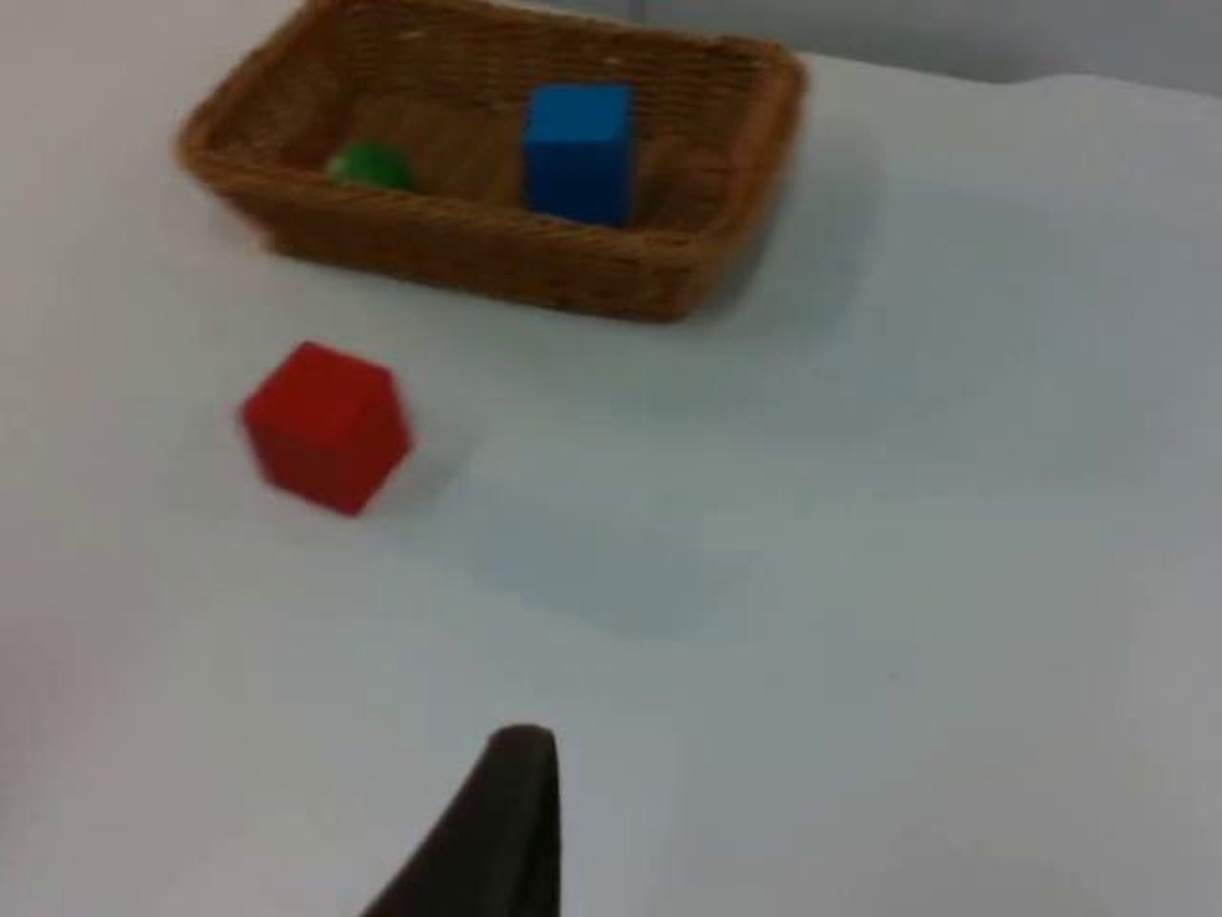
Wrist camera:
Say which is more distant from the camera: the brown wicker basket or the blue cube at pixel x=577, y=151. brown wicker basket
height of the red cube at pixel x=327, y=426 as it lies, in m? 0.048
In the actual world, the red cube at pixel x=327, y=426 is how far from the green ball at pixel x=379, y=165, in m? 0.173
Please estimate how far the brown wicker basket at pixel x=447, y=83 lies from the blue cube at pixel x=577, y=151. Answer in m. 0.156
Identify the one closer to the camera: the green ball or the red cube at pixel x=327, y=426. red cube
